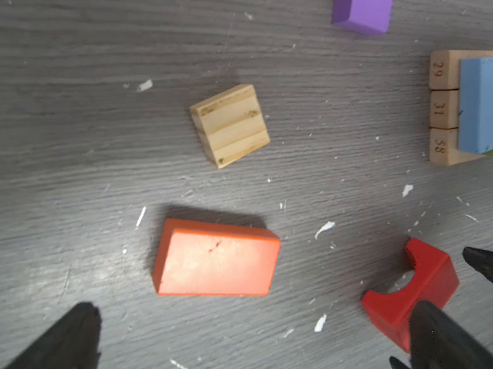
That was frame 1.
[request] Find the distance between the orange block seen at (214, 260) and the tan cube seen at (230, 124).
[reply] Measured point to point, the orange block seen at (214, 260) and the tan cube seen at (230, 124) are 6.3 cm apart.
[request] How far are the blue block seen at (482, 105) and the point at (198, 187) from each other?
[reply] The distance separating the blue block seen at (482, 105) and the point at (198, 187) is roughly 19.2 cm.
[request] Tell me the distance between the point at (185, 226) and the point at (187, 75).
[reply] The segment joining the point at (185, 226) and the point at (187, 75) has a length of 6.8 cm.
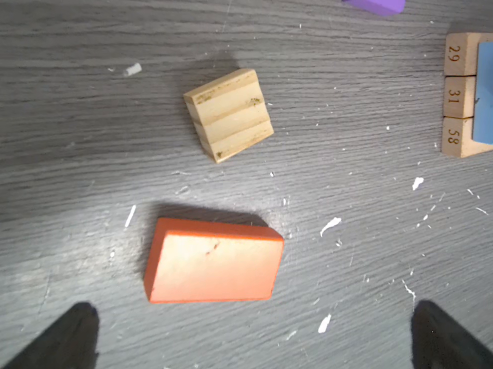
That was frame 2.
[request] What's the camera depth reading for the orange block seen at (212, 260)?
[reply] The orange block seen at (212, 260) appears at a camera distance of 15.4 cm.
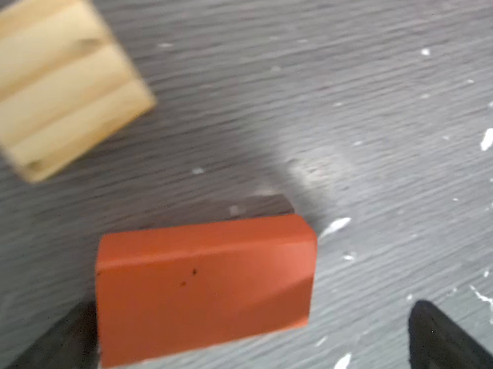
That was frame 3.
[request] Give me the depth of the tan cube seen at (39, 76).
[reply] The tan cube seen at (39, 76) lies at roughly 6.5 cm from the camera.
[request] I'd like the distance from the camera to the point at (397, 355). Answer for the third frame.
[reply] The point at (397, 355) is at a depth of 15.8 cm.
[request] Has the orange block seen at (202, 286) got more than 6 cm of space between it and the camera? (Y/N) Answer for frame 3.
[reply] Y
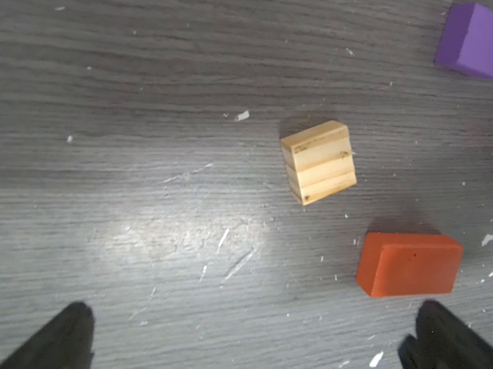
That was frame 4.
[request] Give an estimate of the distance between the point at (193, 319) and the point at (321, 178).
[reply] The point at (193, 319) and the point at (321, 178) sit about 9.3 cm from each other.
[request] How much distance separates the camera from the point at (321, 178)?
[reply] From the lens, the point at (321, 178) is about 16.0 cm away.
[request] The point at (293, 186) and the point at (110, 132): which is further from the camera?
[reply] Between the point at (293, 186) and the point at (110, 132), the greater distance from the camera belongs to the point at (293, 186).
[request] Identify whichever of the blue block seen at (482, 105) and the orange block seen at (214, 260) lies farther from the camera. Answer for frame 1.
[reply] Measured from the camera, the farther of the blue block seen at (482, 105) and the orange block seen at (214, 260) is the blue block.
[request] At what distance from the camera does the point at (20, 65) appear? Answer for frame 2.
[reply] Judging by eye, the point at (20, 65) is 11.3 cm from the camera.
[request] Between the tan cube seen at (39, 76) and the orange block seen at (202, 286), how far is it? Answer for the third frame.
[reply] Taking depth into account, the orange block seen at (202, 286) and the tan cube seen at (39, 76) are 6.1 cm apart.
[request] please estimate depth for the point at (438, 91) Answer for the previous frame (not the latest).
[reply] The depth of the point at (438, 91) is 11.5 cm.
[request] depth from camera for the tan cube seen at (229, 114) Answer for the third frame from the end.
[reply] In camera coordinates, the tan cube seen at (229, 114) has a depth of 13.8 cm.
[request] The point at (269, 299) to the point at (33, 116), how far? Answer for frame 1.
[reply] The point at (269, 299) and the point at (33, 116) sit about 15.3 cm from each other.
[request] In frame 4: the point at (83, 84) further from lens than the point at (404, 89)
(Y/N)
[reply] N
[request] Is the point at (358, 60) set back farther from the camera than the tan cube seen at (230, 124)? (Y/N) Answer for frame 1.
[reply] Y
